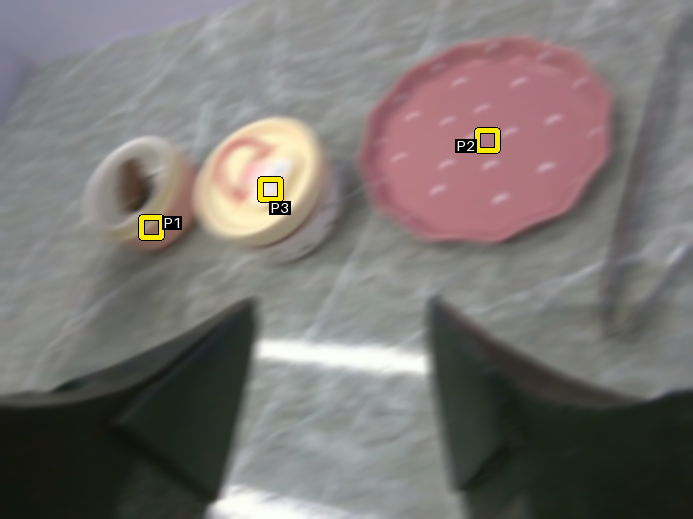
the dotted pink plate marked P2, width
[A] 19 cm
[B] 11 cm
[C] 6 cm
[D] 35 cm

A

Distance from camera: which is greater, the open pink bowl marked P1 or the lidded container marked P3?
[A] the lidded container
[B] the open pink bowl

B

